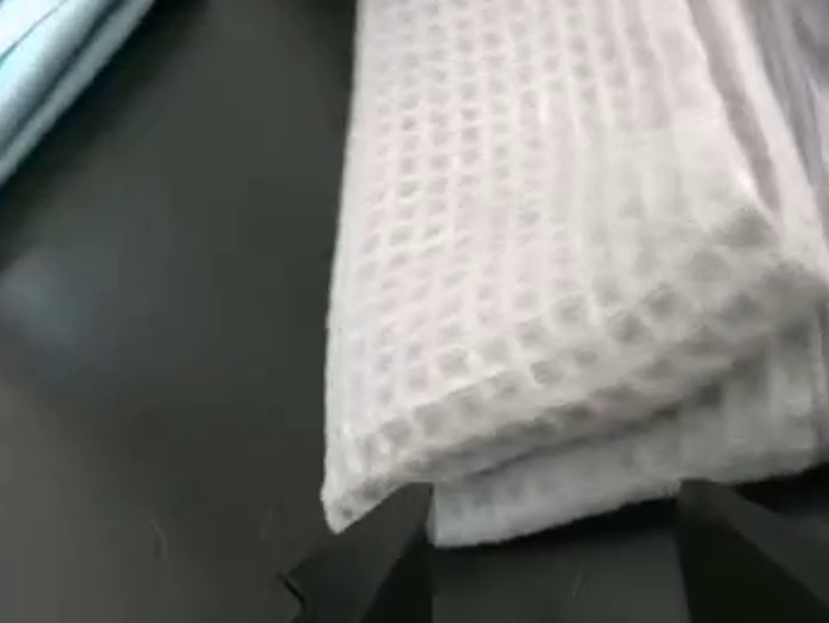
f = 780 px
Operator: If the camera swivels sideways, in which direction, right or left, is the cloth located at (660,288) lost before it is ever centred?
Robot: left
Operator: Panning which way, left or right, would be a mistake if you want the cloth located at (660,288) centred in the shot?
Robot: left
